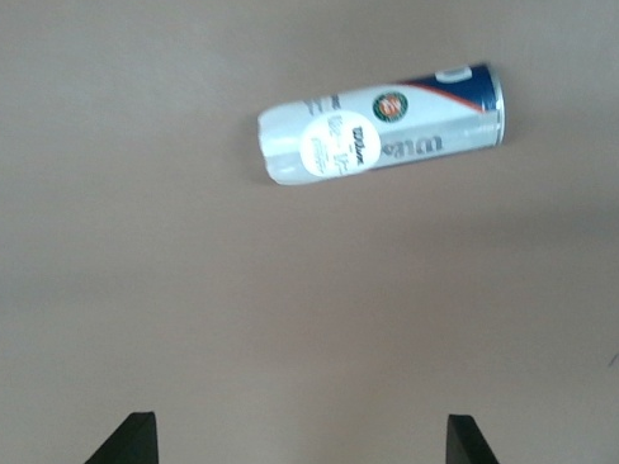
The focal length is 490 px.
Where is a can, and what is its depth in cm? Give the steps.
Pixel: (439, 113)
Edge pixels: (262, 150), (502, 101)
Size in the image = √((502 - 262)² + (150 - 101)²) = 245 px
Actual size ≈ 20.9 cm
Distance = focal length · actual size / size in the image = 490 · 20.9 / 245 = 41.8 cm
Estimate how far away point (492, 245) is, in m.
0.53
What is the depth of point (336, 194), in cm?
51.6
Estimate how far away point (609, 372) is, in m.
0.57
